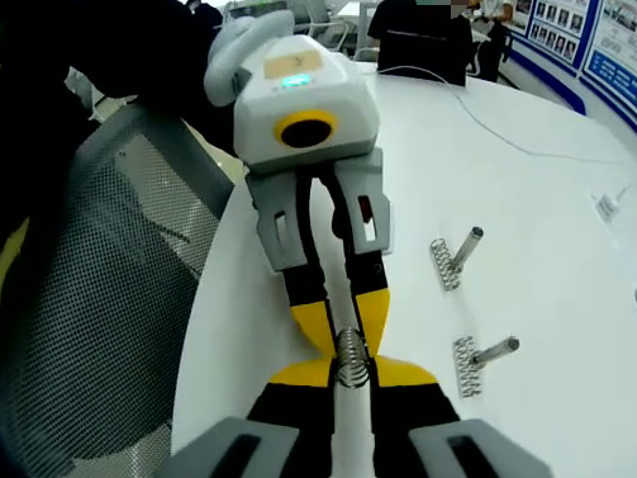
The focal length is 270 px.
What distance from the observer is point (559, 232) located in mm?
247

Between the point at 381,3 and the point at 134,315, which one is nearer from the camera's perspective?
the point at 134,315

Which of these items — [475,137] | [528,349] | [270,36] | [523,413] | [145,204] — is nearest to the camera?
[270,36]

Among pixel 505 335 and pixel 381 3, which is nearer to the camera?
pixel 505 335

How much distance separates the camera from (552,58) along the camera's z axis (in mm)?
1501

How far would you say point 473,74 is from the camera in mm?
1624

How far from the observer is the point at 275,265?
15.4 cm

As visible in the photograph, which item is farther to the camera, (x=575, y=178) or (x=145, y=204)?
(x=575, y=178)

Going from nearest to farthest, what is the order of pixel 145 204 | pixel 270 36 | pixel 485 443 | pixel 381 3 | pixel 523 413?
pixel 485 443 → pixel 270 36 → pixel 523 413 → pixel 145 204 → pixel 381 3

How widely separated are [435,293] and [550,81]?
3.26 m

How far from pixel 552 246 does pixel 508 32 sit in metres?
2.31

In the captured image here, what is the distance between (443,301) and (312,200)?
6.89 inches

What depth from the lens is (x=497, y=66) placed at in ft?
5.15

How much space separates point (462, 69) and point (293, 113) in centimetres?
63.7

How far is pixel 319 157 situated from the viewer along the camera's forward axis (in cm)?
14.8

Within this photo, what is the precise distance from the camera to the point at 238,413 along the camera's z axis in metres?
0.17

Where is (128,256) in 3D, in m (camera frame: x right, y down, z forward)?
(-0.180, 0.018, 0.204)

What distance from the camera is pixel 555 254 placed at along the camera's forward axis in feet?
0.76

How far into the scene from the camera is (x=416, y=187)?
0.30 meters

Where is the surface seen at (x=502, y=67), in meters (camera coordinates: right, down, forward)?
(2.501, -2.444, 2.519)

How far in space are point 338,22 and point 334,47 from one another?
0.23 metres

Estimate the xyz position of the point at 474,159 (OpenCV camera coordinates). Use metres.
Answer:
(0.228, -0.119, 0.335)

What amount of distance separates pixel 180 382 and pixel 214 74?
9.07 inches
